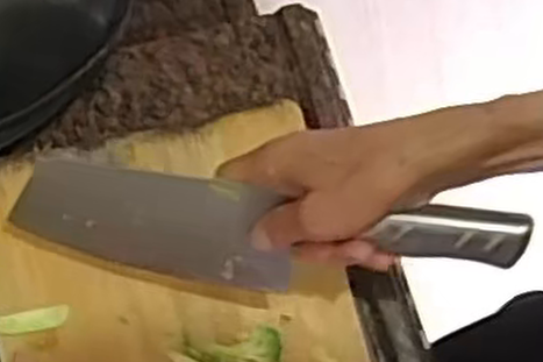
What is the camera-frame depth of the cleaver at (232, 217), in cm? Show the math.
Opposite edges: (16, 201), (509, 268)
Physical span parallel to the image plane ≈ 27.4 cm
Span in pixels = √((509 - 16)² + (268 - 201)²) = 498 px
Focal length ≈ 910 px
Depth = focal length × physical span / span in pixels = 910 × 27.4 / 498 = 50.1 cm
